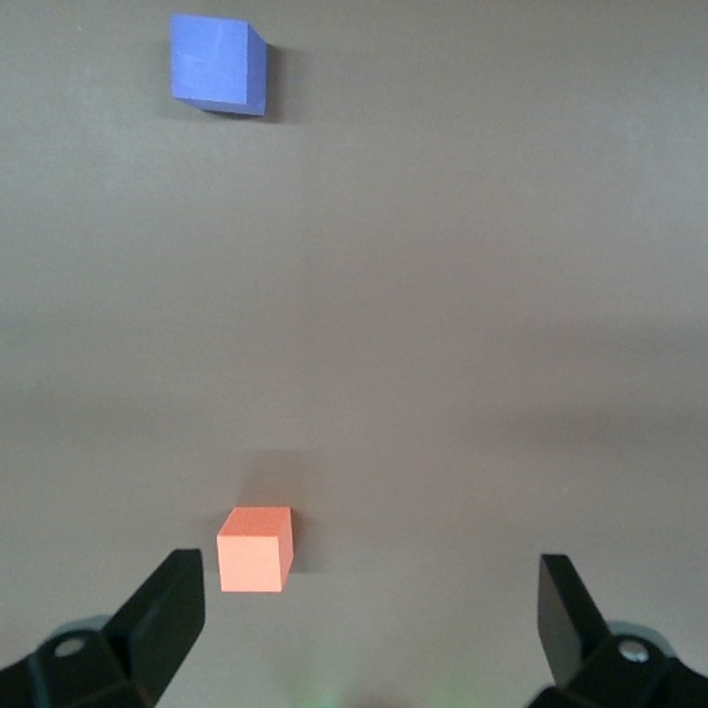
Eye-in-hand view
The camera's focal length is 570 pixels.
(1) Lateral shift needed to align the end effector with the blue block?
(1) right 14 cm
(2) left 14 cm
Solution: (2) left 14 cm
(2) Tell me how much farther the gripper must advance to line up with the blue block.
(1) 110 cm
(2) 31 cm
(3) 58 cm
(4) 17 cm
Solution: (2) 31 cm
